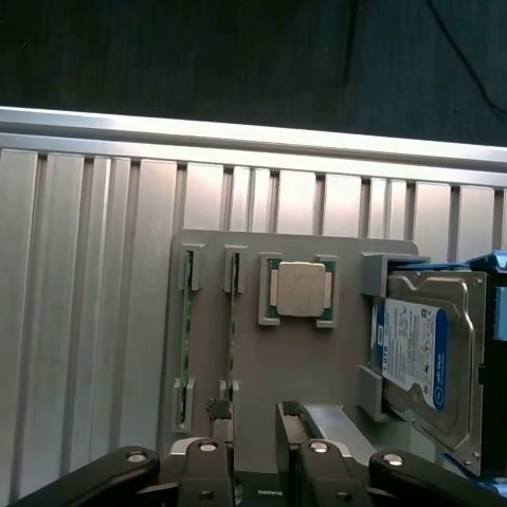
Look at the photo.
Q1. Relative to the camera, what is the 3D location of the square silver processor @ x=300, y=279? Give three values in inches along the axes x right, y down, z forward.
A1. (2.1, 0.7, 13.2)

Q2. Using the camera axes x right, y down, z forward, what are the x, y, z coordinates of the hard drive in inches?
A2. (4.7, 2.6, 8.9)

